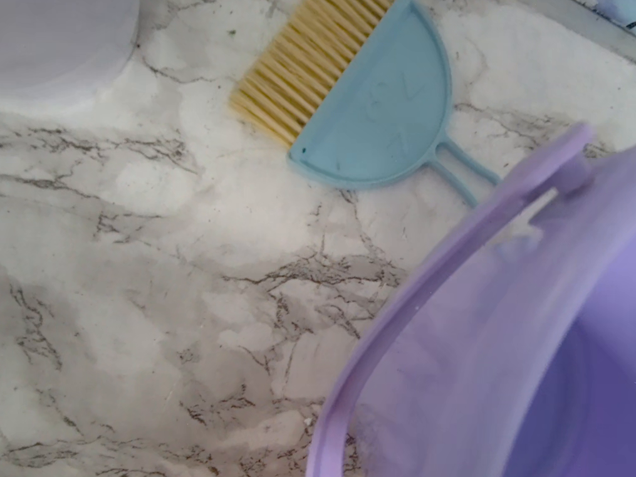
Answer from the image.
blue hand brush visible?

yes

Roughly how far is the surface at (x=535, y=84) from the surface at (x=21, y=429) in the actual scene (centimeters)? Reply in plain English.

The straight-line distance between the surface at (x=535, y=84) and the surface at (x=21, y=429) is 33.2 cm.

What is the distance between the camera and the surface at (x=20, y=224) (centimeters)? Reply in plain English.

The distance between the lens and the surface at (x=20, y=224) is 23.9 cm.

